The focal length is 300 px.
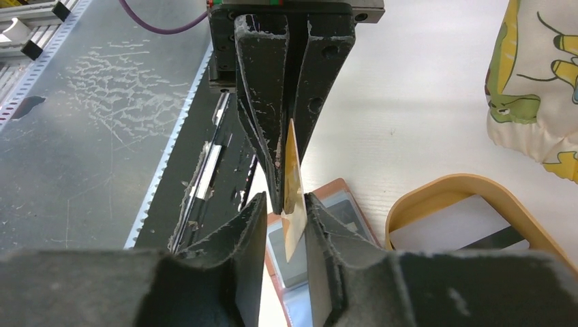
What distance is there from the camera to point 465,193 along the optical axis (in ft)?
0.822

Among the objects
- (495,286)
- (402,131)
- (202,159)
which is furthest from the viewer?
(202,159)

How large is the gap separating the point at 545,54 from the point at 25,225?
53.4 cm

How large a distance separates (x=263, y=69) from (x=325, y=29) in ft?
0.103

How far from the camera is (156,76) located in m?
0.450

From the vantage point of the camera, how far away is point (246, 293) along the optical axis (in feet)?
0.198

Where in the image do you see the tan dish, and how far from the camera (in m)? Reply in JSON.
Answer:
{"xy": [436, 187], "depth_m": 0.243}

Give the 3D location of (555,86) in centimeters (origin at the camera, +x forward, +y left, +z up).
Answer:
(13.1, -12.0, 3.5)

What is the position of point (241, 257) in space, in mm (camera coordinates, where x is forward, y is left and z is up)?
(71, 11, -22)

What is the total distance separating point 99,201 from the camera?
1.203 ft

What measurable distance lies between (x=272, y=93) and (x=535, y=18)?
11.5cm

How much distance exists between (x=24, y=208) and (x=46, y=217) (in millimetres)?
48

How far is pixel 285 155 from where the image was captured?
16.9 cm

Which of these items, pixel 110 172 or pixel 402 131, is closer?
pixel 402 131

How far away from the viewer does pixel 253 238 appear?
0.297 feet

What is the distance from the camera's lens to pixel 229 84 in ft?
0.652

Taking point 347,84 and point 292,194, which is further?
point 347,84

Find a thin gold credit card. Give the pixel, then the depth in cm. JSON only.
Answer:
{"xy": [293, 174], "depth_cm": 15.5}

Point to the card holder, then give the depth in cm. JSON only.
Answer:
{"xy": [341, 199], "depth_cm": 28.6}

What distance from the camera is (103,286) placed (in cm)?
3.1
